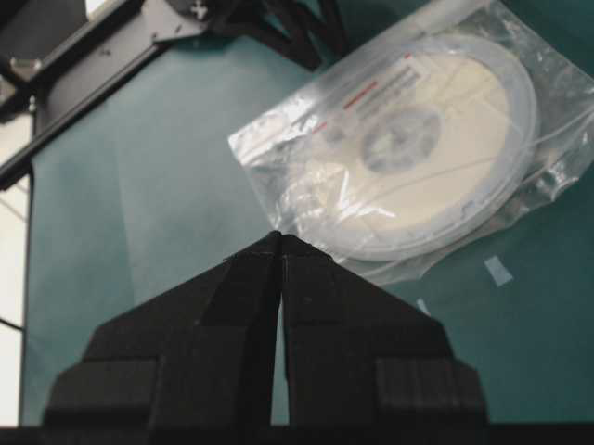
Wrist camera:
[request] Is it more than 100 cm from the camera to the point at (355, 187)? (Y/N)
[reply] N
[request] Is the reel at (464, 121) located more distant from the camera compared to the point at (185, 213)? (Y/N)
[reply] N
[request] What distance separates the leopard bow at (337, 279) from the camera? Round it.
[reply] The camera can't see the leopard bow from here.
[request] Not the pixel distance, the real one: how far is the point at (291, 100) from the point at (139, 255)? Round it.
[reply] approx. 18 cm
